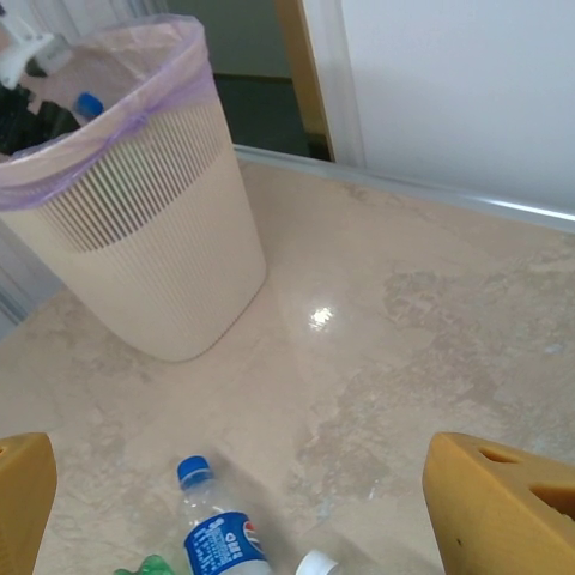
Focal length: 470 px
Relative to the gripper, where exactly is the blue-capped bottle: left/right, above/below, ahead/behind, in inches? Format: JSON Use signs: + is right and up and forward.
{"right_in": -0.5, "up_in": -10.3, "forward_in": 6.4}
